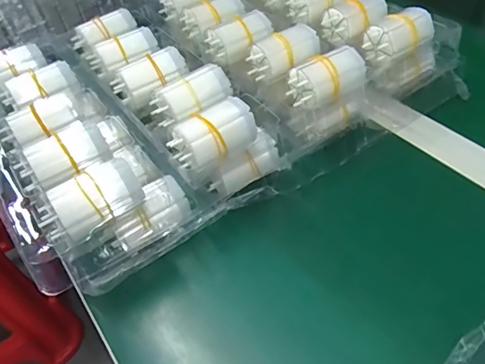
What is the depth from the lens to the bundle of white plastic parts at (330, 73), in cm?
35.2
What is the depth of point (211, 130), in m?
0.302
